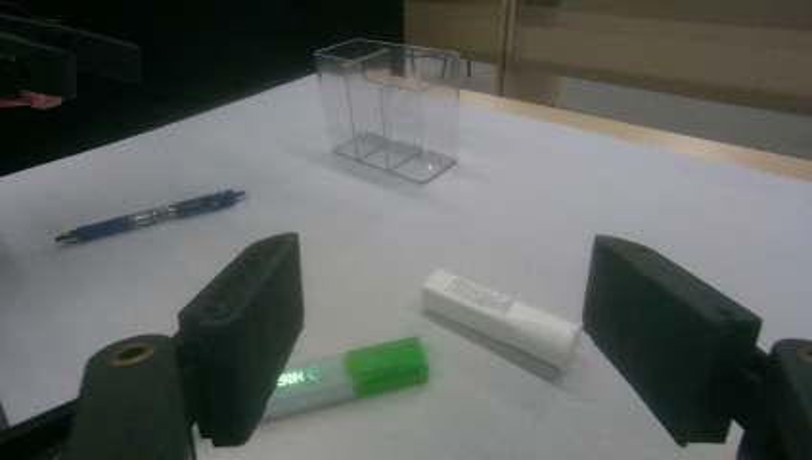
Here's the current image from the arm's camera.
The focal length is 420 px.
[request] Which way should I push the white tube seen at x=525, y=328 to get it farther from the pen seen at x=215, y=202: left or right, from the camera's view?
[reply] Right.
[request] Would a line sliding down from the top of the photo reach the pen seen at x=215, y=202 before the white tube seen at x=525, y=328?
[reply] Yes.
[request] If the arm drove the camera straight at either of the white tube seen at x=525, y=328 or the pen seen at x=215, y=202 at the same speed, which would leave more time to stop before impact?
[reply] The pen.
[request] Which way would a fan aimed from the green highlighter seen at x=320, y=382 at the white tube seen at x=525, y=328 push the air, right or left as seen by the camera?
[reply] Right.
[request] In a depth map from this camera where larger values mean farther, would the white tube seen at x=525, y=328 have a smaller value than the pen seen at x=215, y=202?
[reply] Yes.
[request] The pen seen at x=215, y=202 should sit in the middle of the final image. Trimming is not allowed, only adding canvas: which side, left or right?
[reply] Left.
